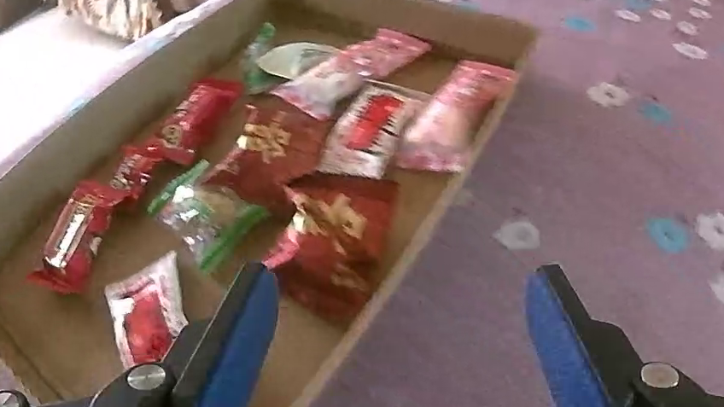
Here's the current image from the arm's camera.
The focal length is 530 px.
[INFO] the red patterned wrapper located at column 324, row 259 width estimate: 4.1 cm.
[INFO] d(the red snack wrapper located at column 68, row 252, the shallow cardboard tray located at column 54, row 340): 4.3 cm.
